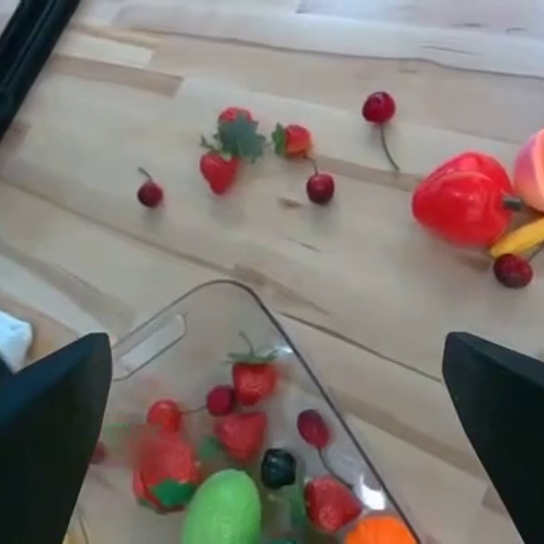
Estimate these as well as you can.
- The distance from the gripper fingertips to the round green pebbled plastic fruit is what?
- 23.2 cm
